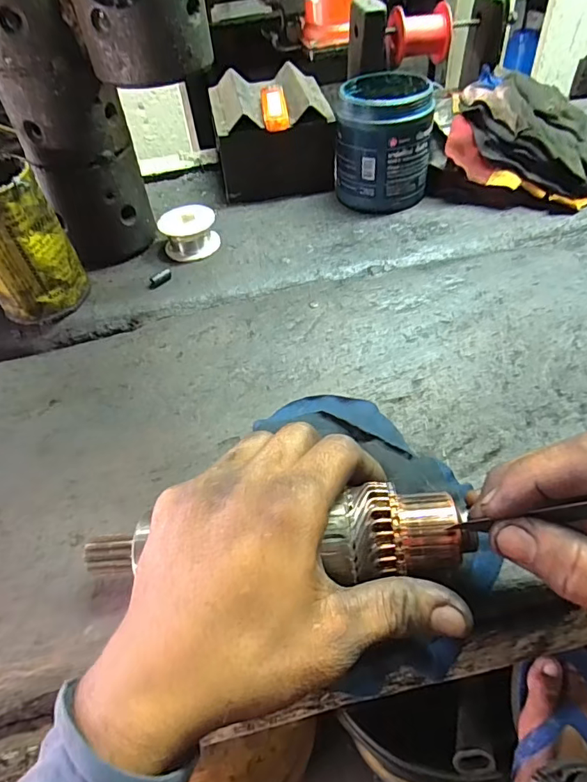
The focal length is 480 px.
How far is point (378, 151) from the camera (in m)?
0.43
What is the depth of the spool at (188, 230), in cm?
46.1
